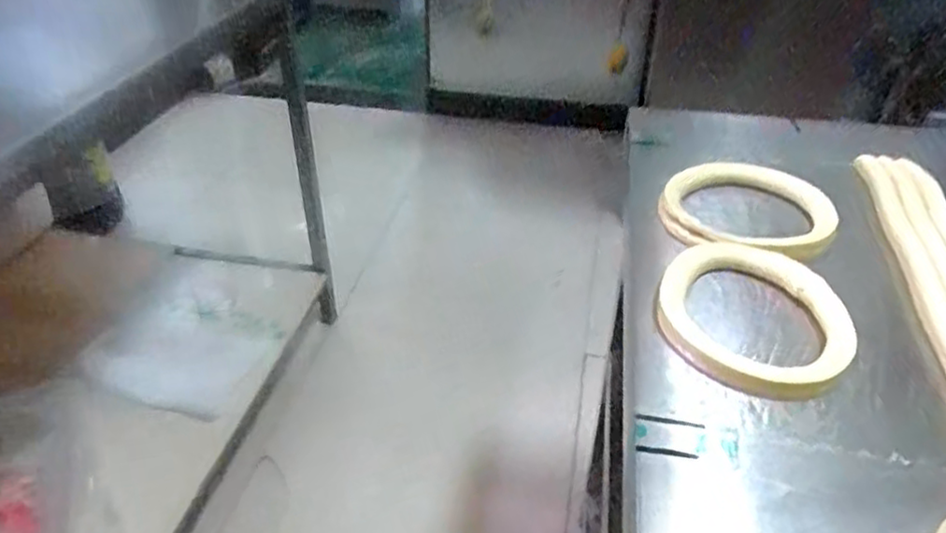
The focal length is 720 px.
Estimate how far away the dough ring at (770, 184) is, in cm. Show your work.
Edges: (658, 196), (839, 220)
True size ≈ 16.6 cm
Size in the image = √((839 − 658)² + (220 − 196)²) = 183 px
Depth = focal length × true size / size in the image = 720 × 16.6 / 183 = 65.3 cm
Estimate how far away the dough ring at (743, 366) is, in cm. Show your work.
Edges: (655, 320), (852, 320)
True size ≈ 14.7 cm
Size in the image = 852 − 655 = 197 px
Depth = focal length × true size / size in the image = 720 × 14.7 / 197 = 53.7 cm
